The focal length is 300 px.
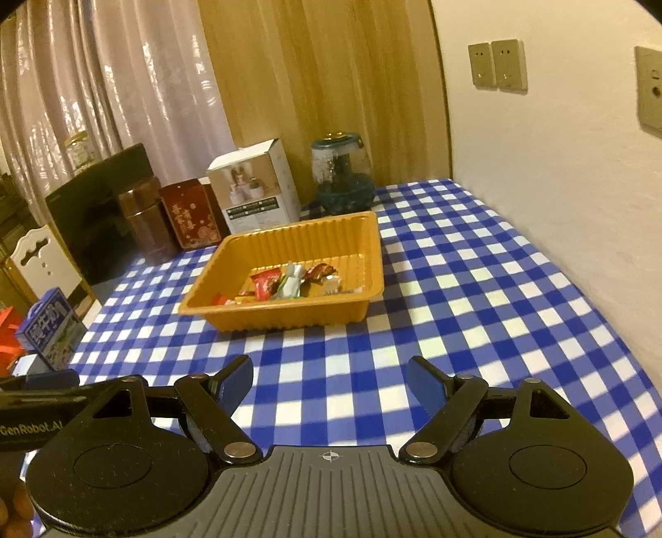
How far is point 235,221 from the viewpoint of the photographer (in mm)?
613

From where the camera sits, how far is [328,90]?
0.586 meters

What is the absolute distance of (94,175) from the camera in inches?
27.17

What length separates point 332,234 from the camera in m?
0.511

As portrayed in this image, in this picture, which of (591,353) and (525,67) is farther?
(525,67)

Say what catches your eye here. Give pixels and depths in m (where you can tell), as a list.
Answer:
- snacks [290, 282]: 0.452 m
- blue carton [52, 329]

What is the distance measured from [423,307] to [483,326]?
85 millimetres

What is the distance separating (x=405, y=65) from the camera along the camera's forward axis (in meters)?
0.556

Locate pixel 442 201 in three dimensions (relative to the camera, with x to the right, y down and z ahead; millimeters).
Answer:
(243, -185, 628)

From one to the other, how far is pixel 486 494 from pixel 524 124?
52.6cm

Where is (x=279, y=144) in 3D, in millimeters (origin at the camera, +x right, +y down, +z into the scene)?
(-108, -301, 602)

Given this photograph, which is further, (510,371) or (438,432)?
(510,371)

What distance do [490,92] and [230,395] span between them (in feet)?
1.978

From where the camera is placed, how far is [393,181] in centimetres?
73.1

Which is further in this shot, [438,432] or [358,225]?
[358,225]

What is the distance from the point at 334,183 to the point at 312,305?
34.1 cm

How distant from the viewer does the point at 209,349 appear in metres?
0.413

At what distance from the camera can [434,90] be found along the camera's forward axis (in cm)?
59.2
